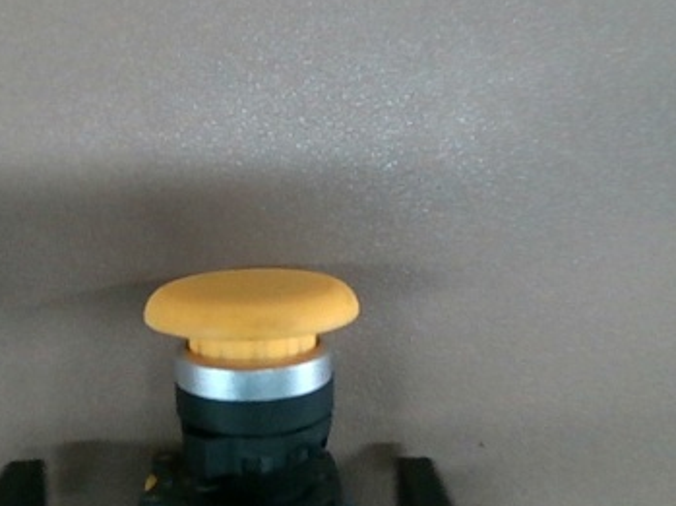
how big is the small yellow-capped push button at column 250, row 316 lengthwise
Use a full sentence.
Measured end to end, the small yellow-capped push button at column 250, row 316 is approximately 39 mm.
